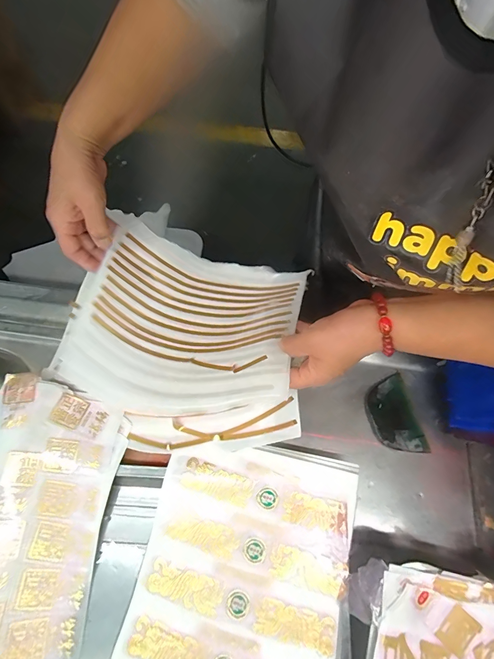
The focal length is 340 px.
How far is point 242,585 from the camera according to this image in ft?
1.034

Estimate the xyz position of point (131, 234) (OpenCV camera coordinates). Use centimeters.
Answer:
(-14.8, -12.2, 43.1)

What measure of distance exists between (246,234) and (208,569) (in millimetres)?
1047

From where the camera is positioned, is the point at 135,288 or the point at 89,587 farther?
the point at 135,288

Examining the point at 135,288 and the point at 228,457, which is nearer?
the point at 228,457

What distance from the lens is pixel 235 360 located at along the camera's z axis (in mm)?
358

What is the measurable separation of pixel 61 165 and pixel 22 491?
1.084 ft

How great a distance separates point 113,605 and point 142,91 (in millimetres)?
506

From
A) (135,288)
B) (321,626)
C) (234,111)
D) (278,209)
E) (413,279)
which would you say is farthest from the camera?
(234,111)

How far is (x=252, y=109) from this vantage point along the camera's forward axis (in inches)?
61.77

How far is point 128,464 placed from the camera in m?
0.346

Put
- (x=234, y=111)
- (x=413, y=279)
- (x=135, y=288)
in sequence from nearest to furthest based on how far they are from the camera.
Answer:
(x=413, y=279)
(x=135, y=288)
(x=234, y=111)

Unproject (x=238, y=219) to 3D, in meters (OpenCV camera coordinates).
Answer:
(-0.030, -0.394, 1.205)

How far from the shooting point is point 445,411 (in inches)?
15.51

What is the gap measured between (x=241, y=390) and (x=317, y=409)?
0.366 ft

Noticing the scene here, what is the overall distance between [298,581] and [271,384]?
181 millimetres

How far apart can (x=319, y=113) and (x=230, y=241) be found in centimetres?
104.2

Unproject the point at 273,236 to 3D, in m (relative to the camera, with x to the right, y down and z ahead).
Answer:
(0.094, -0.331, 1.189)

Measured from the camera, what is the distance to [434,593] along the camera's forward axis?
27.1cm

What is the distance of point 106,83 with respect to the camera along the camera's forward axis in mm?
331

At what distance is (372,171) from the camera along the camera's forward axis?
17.6 centimetres

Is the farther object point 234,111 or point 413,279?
point 234,111

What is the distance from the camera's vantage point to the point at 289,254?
1.192 metres
